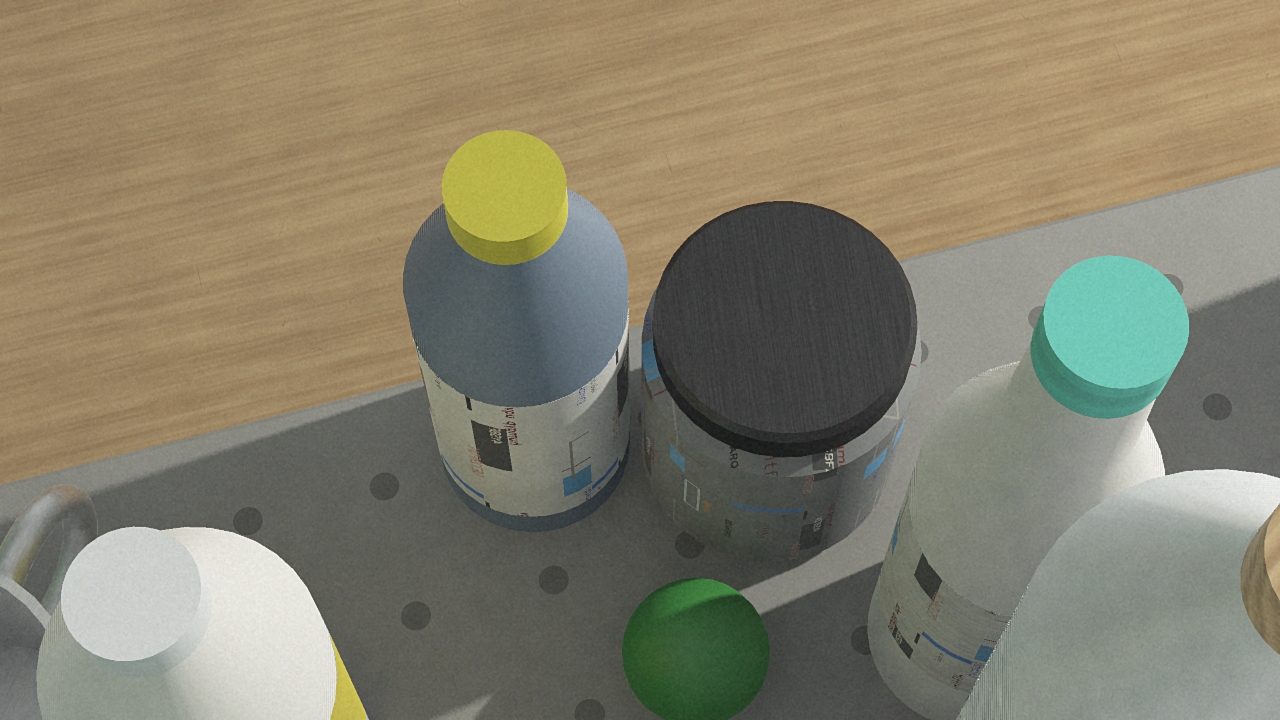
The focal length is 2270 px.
- sensor-to-bottle at (x=522, y=336) distance: 571 millimeters
- farther one between the surface at (x=1132, y=95) and the surface at (x=777, y=466): the surface at (x=1132, y=95)
- the surface at (x=1169, y=330) distance from viewpoint: 467 millimeters
- depth at the jar at (x=776, y=379): 603 millimeters
